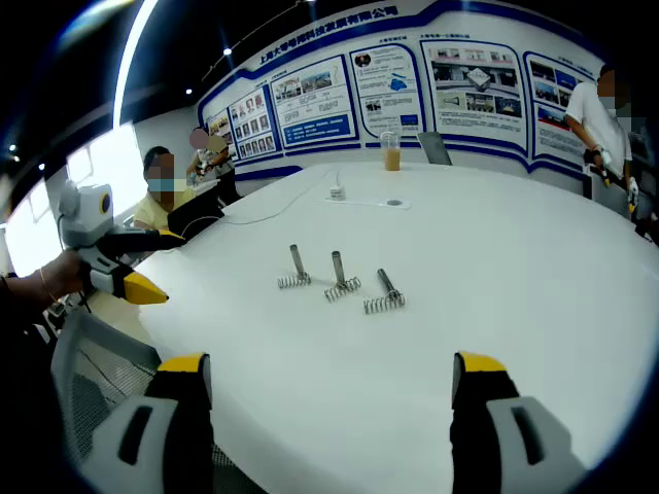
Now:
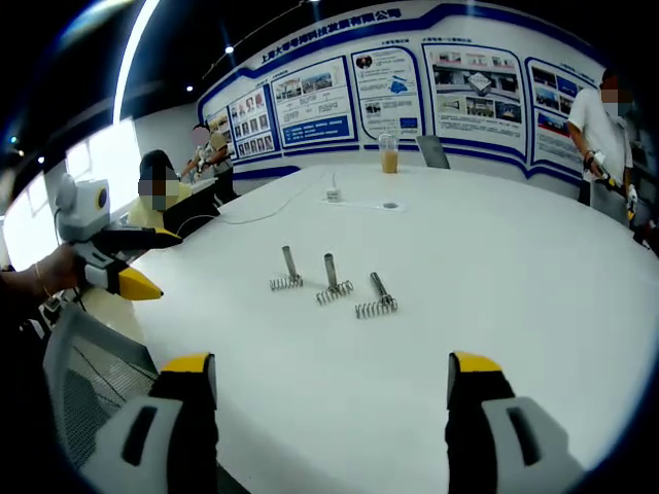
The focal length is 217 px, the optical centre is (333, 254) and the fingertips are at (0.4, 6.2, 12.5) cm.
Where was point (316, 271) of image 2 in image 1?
[323, 268]
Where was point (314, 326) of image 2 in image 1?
[320, 324]
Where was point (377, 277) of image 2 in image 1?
[384, 273]
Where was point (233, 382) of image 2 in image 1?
[233, 381]
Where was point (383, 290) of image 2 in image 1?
[390, 286]
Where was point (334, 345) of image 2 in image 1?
[343, 341]
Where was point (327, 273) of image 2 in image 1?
[335, 270]
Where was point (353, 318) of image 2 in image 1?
[361, 314]
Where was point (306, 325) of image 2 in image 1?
[314, 322]
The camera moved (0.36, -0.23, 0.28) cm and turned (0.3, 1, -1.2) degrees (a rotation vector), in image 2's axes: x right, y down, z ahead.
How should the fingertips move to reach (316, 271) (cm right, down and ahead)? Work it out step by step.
In image 1: (323, 268)
Lens distortion: small
Without the rotation = (323, 268) rotated by (-0.3, -1, 1.2) degrees = (319, 269)
Disparity in x = 319 − 316 = 3 px, too small to triangulate
Estimated depth ≈ 35.3 cm
Right of the camera = (x − centre x) × depth / focal length = (316 − 333) × 35.3 / 217 = -2.8 cm
Down from the camera = (y − centre y) × depth / focal length = (271 − 254) × 35.3 / 217 = 2.8 cm
Offset = (right, down, depth) − fingertips = (-2.8, 2.8, 35.3) − (0.4, 6.2, 12.5) = (-3.2, -3.4, 22.8) cm
If I closed now, would that point be between the fingertips? no
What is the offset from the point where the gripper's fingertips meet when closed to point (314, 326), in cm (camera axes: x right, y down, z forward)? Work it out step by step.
In image 1: (320, 324)
Lens distortion: small
Without the rotation = (320, 324) rotated by (-0.3, -1, 1.2) degrees = (315, 325)
Disparity in x = 315 − 314 = 1 px, too small to triangulate
Estimated depth ≈ 25.7 cm
Right of the camera ≈ -2.3 cm
Down from the camera ≈ 9.0 cm
Offset = (right, down, depth) − fingertips = (-2.3, 9.0, 25.7) − (0.4, 6.2, 12.5) = (-2.7, 2.8, 13.2) cm
If I closed now, would that point be between the fingertips? no
